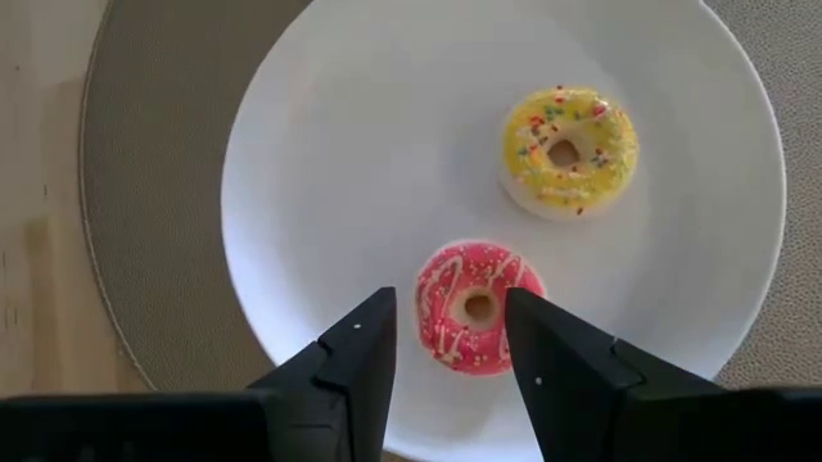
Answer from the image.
What is the two-direction offset between the gripper axis and the tiny yellow donut located at (564,146)? Roughly is fine.

right: 0.04 metres; up: 0.03 metres

how much further forward from the jaw tips to the tiny yellow donut located at (564,146)
Roughly is fine.

0.05 metres

